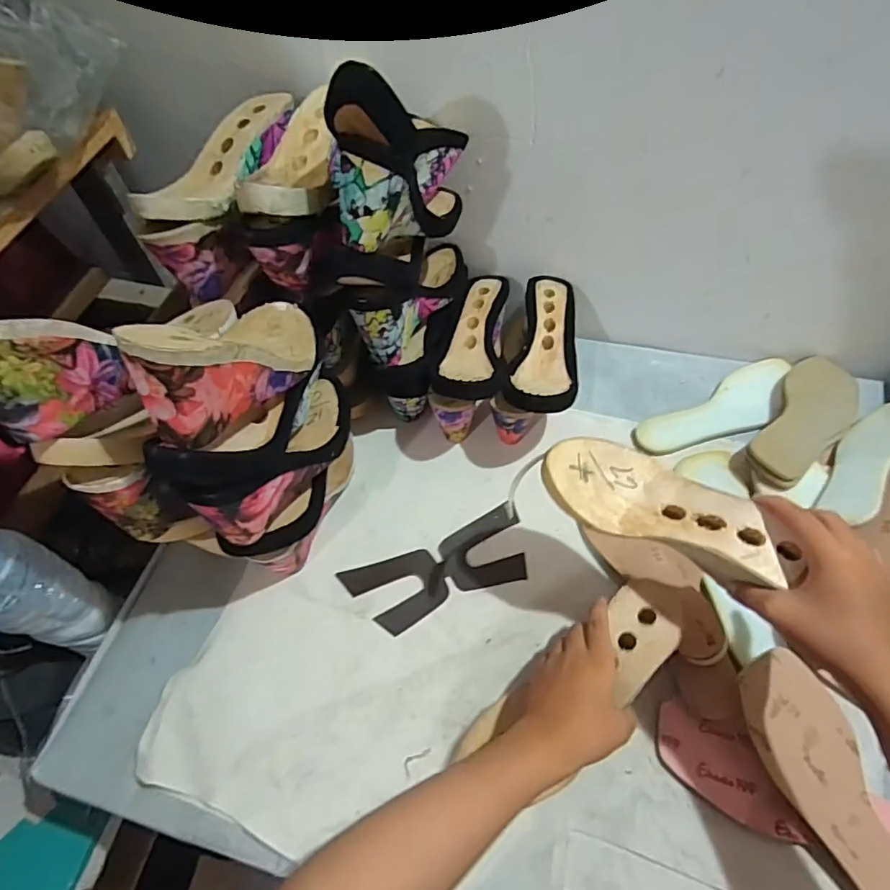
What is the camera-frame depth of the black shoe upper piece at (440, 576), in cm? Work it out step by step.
Edge pixels: (348, 593), (519, 521)
Physical size across the line of sight ≈ 21.0 cm
Apparent size = √((519 − 348)² + (593 − 521)²) = 186 px
Focal length ≈ 540 px
Depth = focal length × physical size ÷ apparent size = 540 × 21.0 ÷ 186 = 61.0 cm
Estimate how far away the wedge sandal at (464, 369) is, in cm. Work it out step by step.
Edge pixels: (475, 277), (458, 443)
Physical size across the line of sight ≈ 21.9 cm
Apparent size = √((475 − 458)² + (443 − 277)²) = 167 px
Depth = focal length × physical size ÷ apparent size = 540 × 21.9 ÷ 167 = 70.8 cm
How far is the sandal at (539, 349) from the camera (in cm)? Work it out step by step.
Edge pixels: (546, 275), (511, 445)
Physical size across the line of sight ≈ 22.2 cm
Apparent size = √((546 − 511)² + (445 − 275)²) = 174 px
Depth = focal length × physical size ÷ apparent size = 540 × 22.2 ÷ 174 = 68.9 cm
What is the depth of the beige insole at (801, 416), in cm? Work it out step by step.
Edge pixels: (842, 368), (762, 478)
Physical size across the line of sight ≈ 16.1 cm
Apparent size = √((842 − 762)² + (478 − 368)²) = 136 px
Depth = focal length × physical size ÷ apparent size = 540 × 16.1 ÷ 136 = 63.9 cm
